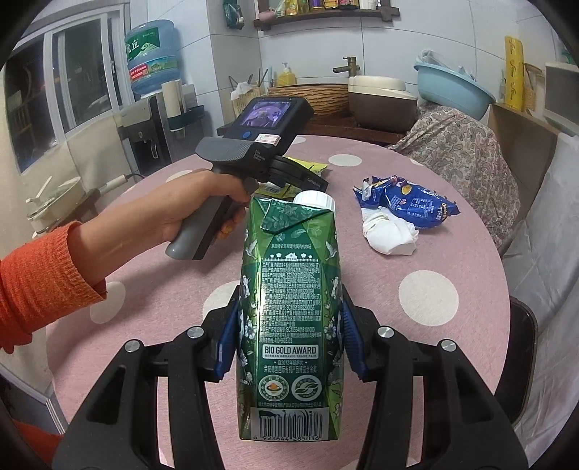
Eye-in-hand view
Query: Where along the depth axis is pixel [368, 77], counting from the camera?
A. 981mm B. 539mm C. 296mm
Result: B.
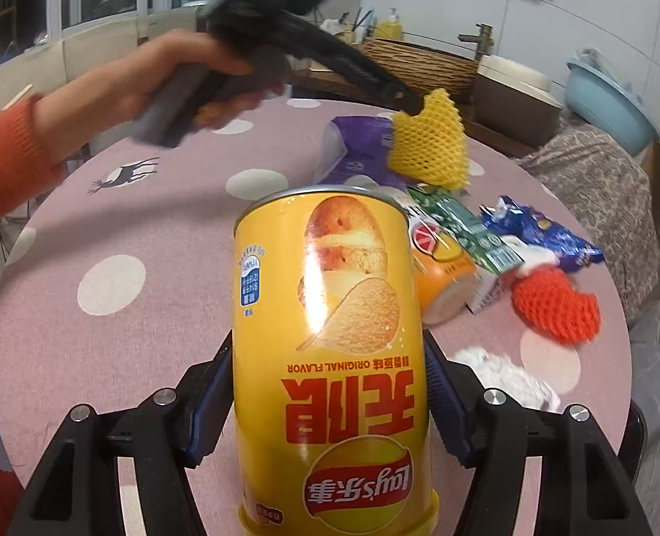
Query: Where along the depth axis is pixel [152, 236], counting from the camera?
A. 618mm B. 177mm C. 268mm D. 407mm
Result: C.
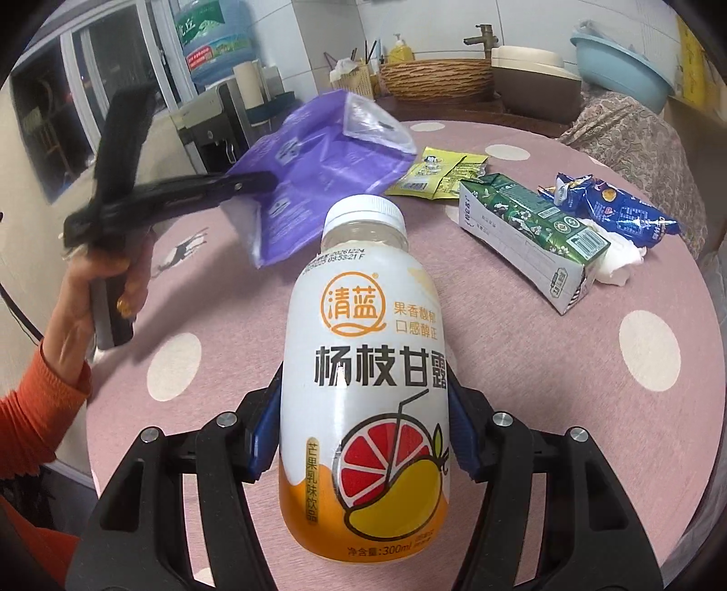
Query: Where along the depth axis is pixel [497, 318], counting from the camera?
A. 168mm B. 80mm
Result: A.
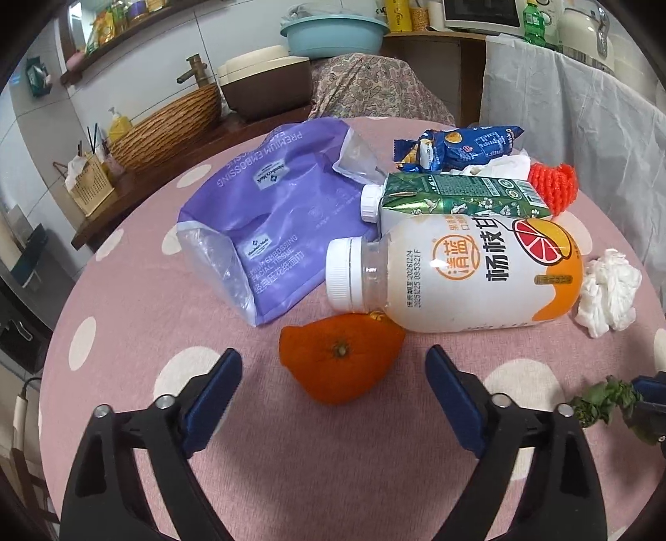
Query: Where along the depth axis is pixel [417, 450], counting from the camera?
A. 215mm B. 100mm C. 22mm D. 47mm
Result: B.
